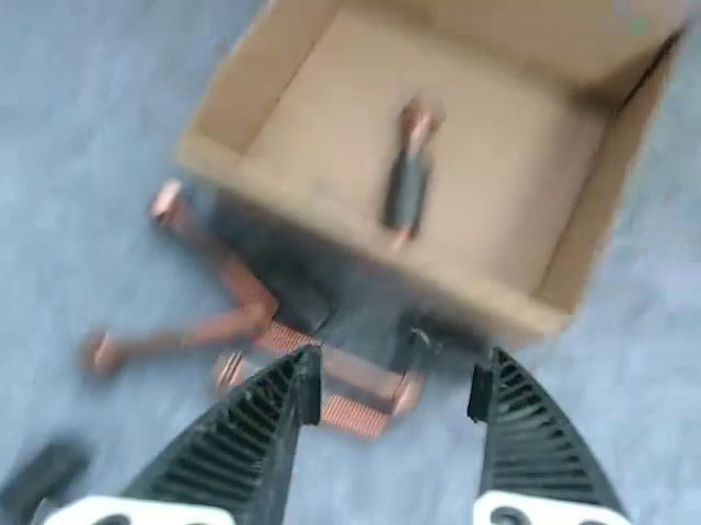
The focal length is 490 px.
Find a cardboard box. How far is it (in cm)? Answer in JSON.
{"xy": [549, 86], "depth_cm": 24.5}
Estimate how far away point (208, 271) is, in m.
0.222
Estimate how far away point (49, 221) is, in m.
0.226
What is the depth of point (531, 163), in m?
0.235
